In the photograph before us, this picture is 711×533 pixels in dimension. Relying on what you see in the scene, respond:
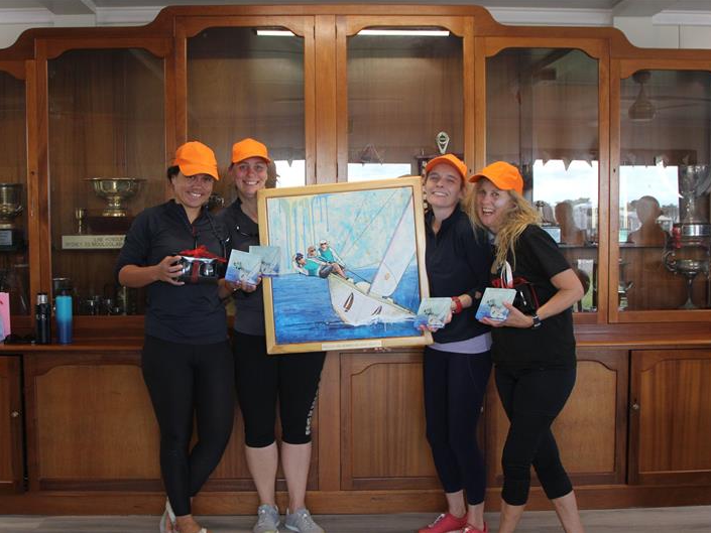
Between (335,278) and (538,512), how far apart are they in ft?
4.98

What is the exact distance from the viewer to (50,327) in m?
3.06

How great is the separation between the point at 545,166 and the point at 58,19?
286 cm

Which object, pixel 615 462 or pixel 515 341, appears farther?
pixel 615 462

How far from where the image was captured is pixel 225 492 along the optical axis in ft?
9.84

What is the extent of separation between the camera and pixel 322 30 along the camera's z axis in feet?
10.2

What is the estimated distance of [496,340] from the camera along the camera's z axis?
2.40 m

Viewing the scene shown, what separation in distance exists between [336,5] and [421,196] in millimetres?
1138

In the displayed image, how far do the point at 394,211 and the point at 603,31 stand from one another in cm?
156

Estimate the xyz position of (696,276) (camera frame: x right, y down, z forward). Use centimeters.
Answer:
(179, 5, 350)

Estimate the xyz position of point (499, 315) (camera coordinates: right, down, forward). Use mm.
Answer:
(504, 173, 2305)

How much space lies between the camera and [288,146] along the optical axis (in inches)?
126

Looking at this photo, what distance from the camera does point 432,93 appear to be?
3.28m

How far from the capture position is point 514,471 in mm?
2364

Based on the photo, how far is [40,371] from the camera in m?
2.94

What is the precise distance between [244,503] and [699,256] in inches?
103

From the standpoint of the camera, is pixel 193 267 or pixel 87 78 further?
pixel 87 78

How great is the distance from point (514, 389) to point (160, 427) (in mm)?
1369

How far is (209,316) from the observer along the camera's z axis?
252cm

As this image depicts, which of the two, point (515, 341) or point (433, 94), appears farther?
point (433, 94)

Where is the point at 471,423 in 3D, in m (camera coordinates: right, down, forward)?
(0.46, 0.63, 2.62)
